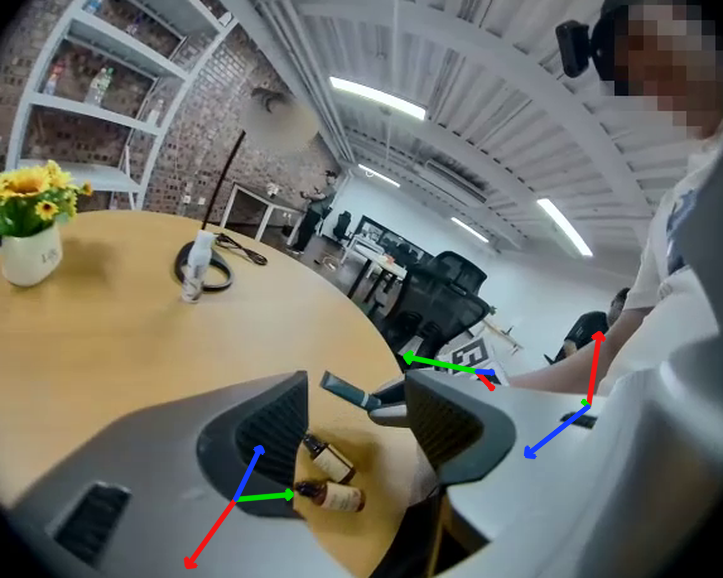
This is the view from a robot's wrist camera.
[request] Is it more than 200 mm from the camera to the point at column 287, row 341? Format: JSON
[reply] {"estimate": true}
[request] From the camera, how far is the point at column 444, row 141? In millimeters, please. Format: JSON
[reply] {"estimate_mm": 2277}
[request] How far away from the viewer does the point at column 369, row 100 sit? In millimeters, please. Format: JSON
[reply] {"estimate_mm": 2162}
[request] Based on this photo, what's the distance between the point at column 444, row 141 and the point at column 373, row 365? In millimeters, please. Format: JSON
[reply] {"estimate_mm": 3247}
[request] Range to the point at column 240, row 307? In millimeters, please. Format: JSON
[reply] {"estimate_mm": 381}
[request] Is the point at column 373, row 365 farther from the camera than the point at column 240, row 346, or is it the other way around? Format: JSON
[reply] {"estimate": "point at column 373, row 365"}
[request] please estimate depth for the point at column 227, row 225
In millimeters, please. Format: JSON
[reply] {"estimate_mm": 2582}
